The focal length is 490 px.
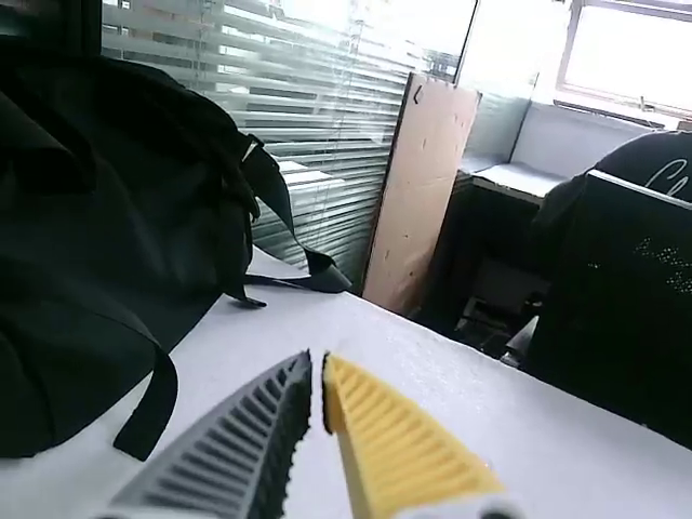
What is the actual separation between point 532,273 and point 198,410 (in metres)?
1.663

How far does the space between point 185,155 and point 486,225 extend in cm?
144.5

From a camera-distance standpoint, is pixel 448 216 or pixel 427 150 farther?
pixel 448 216

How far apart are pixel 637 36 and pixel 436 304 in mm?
1219

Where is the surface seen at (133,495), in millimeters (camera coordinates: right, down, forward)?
(-35, 38, 80)

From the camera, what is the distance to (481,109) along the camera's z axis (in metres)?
1.462

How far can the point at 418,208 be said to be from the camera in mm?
1226

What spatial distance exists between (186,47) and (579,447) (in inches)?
22.27

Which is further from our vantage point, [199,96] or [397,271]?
[397,271]

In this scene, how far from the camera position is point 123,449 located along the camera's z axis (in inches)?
12.14

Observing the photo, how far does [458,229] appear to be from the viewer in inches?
63.90

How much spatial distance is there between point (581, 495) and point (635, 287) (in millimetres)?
281

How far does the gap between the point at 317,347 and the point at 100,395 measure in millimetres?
189

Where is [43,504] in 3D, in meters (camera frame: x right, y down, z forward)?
(-0.167, 0.133, 0.266)

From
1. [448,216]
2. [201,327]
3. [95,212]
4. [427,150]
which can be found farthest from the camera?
[448,216]

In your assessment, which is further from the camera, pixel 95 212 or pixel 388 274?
pixel 388 274

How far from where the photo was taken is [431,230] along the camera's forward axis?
1379 millimetres

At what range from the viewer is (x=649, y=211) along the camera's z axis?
0.498 meters

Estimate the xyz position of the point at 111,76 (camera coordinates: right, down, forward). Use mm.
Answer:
(-194, -152, 403)

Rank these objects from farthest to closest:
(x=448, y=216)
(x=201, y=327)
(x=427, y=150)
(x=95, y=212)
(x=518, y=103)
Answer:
(x=518, y=103), (x=448, y=216), (x=427, y=150), (x=201, y=327), (x=95, y=212)

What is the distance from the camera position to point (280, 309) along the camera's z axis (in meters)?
0.506

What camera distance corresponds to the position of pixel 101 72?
0.397m

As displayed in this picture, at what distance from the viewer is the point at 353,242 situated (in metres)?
1.041
